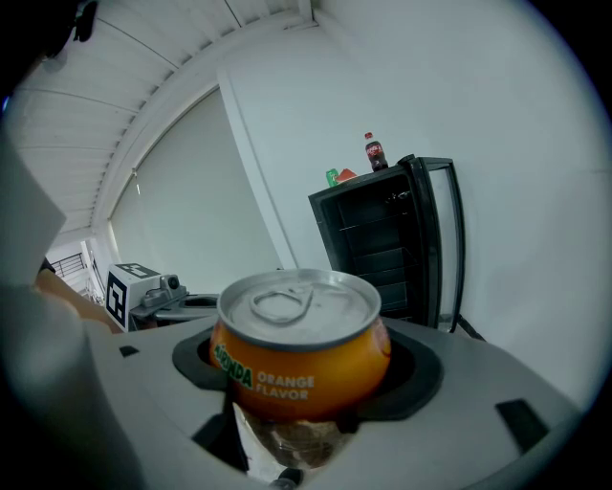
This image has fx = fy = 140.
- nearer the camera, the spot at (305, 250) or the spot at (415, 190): The spot at (415, 190)
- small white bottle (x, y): Small white bottle not visible
